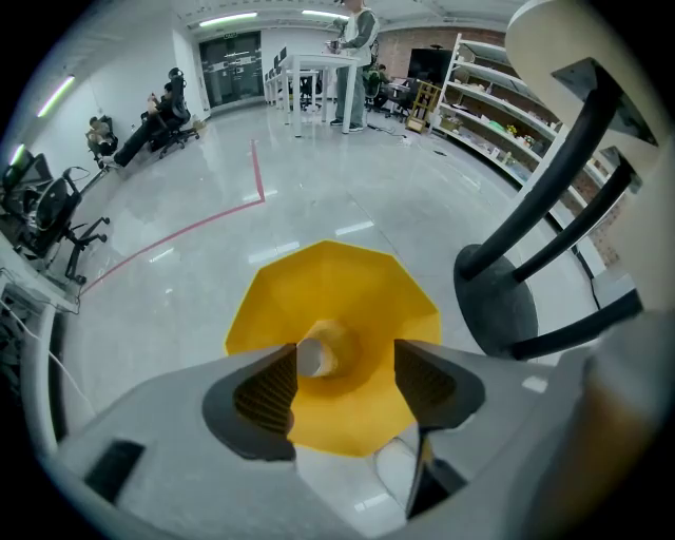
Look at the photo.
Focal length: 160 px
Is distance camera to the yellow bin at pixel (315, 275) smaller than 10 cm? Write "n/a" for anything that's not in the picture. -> No
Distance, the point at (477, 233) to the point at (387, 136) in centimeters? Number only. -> 153.4
